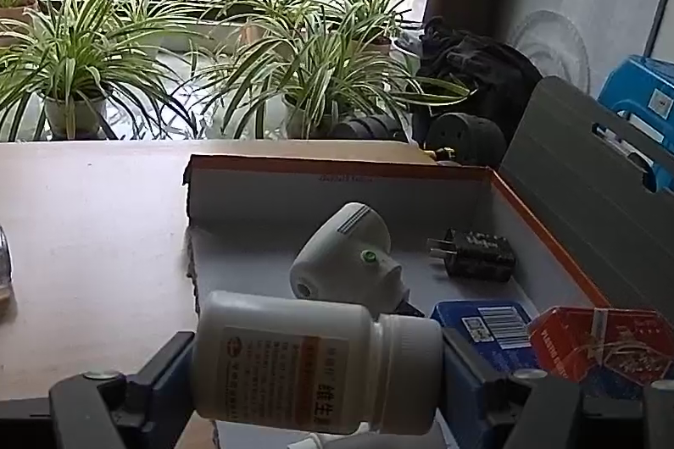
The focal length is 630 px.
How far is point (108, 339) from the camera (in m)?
0.320
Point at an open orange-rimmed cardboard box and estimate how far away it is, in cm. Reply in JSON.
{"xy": [542, 233], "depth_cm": 40.4}
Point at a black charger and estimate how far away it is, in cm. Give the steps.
Pixel: (474, 254)
Opposite edges: (429, 251), (515, 260)
Apparent size = sqrt((515 - 429)**2 + (260 - 251)**2) = 86 px
Physical size ~ 6.0 cm
Distance = focal length * physical size / apparent size = 630 * 6.0 / 86 = 44.0 cm
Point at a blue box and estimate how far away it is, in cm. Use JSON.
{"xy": [487, 322], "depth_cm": 33.1}
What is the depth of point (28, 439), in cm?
9.0
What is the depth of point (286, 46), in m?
1.268
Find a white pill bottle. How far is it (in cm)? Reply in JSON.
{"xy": [313, 360], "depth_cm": 12.9}
